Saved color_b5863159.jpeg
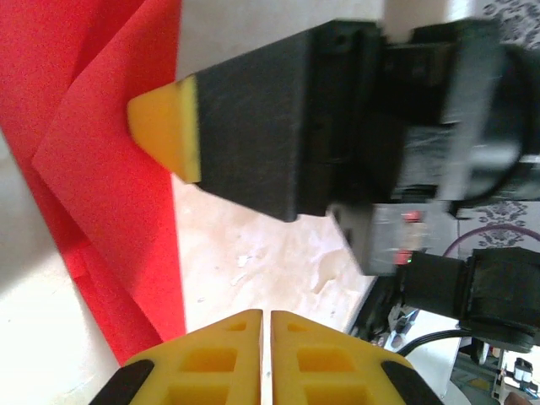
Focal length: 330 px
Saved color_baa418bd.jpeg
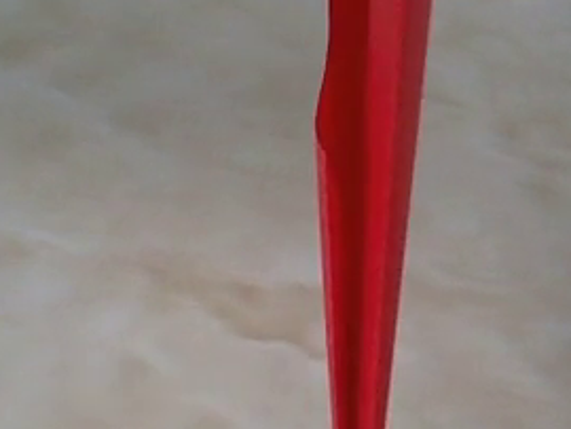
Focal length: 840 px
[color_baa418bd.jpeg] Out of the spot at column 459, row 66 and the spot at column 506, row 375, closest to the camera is the spot at column 506, row 375.
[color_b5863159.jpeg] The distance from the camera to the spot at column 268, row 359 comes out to 0.208 meters.
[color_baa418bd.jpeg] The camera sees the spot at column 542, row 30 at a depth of 0.336 meters.
